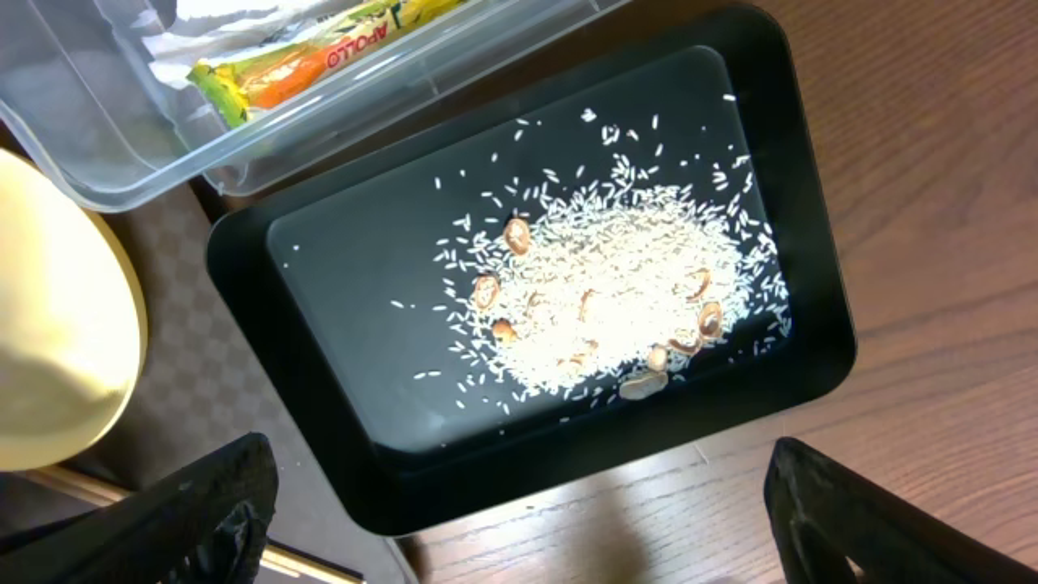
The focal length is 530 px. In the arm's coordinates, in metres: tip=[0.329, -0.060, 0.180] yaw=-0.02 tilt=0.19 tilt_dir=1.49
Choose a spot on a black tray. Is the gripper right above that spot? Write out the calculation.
Black tray: pixel (424, 463)
Where the gripper would land: (512, 270)
Gap right in the image ≈ -0.052 m
Gap up in the image ≈ -0.120 m
Image right, in the arm's axes = (cos(yaw), sin(yaw)) = (cos(-0.02), sin(-0.02)) = (1.000, -0.020)
Image up, in the arm's axes = (-sin(yaw), cos(yaw)) = (0.020, 1.000)
Move = gap right · image right + gap up · image up = -0.052 · (1.000, -0.020) + (-0.120) · (0.020, 1.000) = (-0.054, -0.119) m
Target = tip + move = (0.329, -0.060) + (-0.054, -0.119) = (0.275, -0.179) m
Distance to move = √((-0.054)² + (-0.119)²) = 0.131 m
Lined up (within 0.02 m)? 0.131 ≥ 0.02, so no
